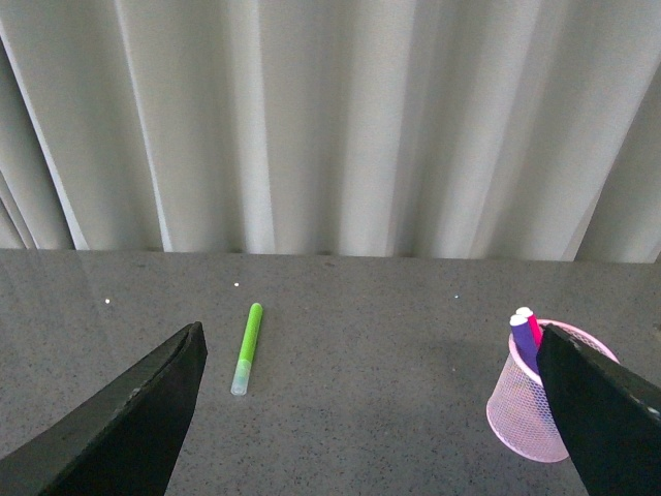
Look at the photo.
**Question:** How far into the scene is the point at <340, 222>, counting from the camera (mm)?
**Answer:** around 653mm

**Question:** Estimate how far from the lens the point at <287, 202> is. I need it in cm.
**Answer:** around 60.8cm

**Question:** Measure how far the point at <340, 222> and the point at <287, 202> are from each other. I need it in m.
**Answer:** around 0.095m

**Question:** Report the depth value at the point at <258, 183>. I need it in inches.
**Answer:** around 23.2in

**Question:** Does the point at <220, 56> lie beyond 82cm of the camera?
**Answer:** nope

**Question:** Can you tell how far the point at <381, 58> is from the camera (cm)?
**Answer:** around 49.2cm

